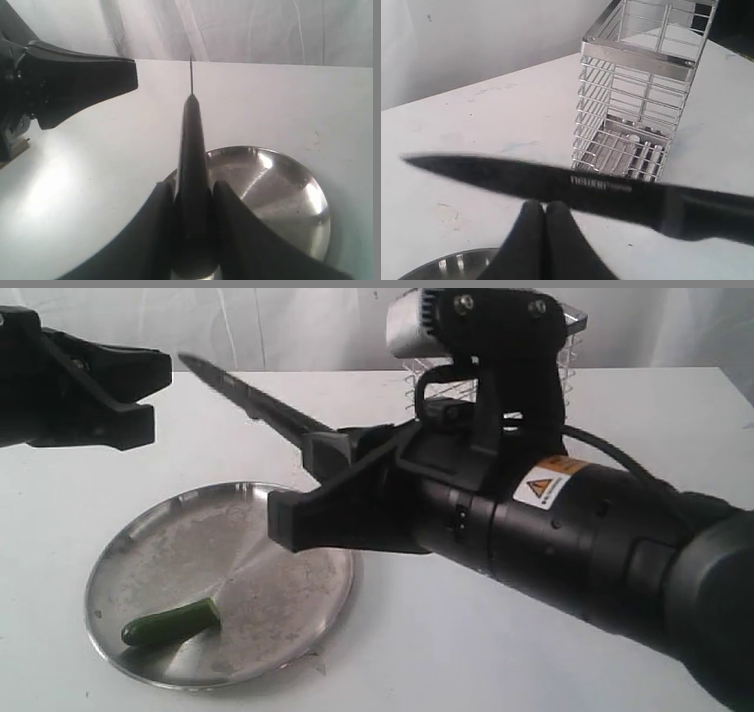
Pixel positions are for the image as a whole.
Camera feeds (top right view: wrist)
Estimate the true distance between point column 509, row 85 and point column 407, row 177. In cm, please. 26.5
What is the distance between the camera and point column 387, row 123? In cm, please. 59.6
Hey, which is nearer the camera, point column 387, row 232 or point column 509, row 85? point column 387, row 232
Is it point column 689, row 95 or point column 542, row 159 that's farther from the camera? point column 689, row 95
